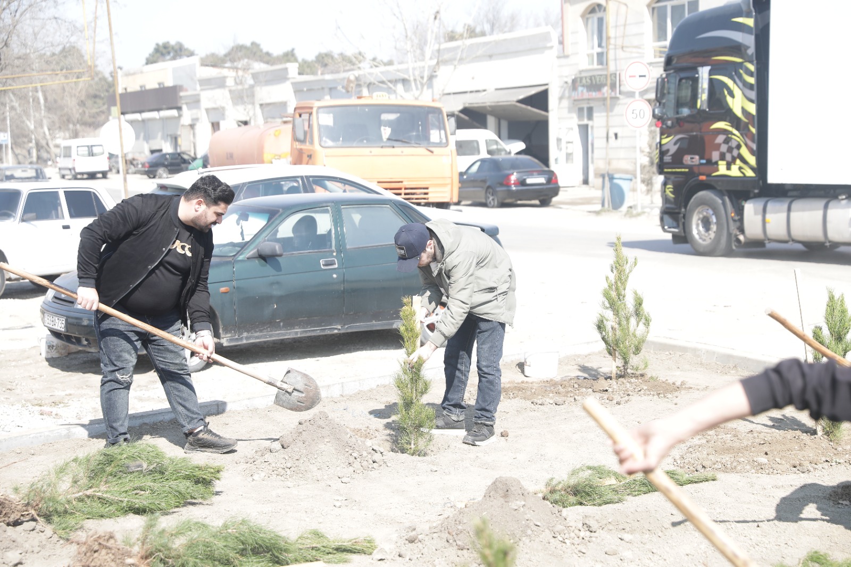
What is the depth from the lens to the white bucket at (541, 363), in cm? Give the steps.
Edges: (524, 364), (558, 364)
True span across the view ≈ 30.1 cm
Span in the image = 558 - 524 = 34 px
Focal length ≈ 870 px
Distance = focal length · true span / span in the image = 870 · 30.1 / 34 = 770.2 cm
